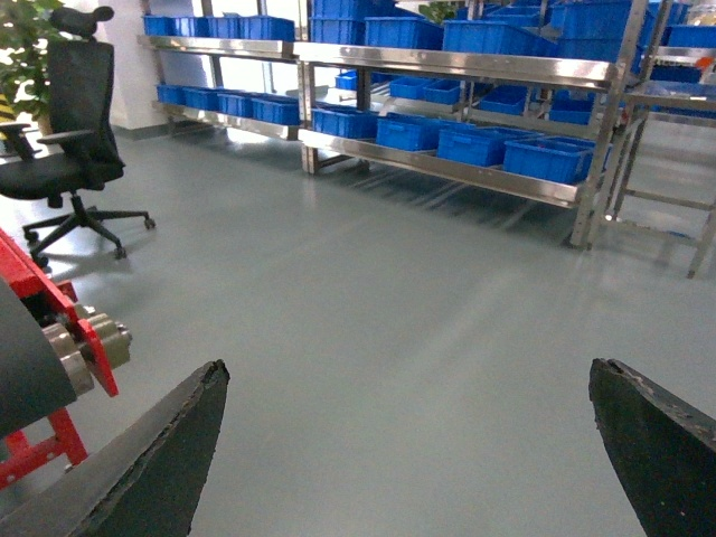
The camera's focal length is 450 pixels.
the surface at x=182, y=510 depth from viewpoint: 8.2 centimeters
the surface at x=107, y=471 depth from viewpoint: 6.7 centimeters
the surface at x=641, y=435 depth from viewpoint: 8.4 centimeters
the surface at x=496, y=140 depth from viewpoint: 239.1 centimeters
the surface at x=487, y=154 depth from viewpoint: 237.2 centimeters
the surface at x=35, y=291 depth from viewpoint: 55.4 centimeters
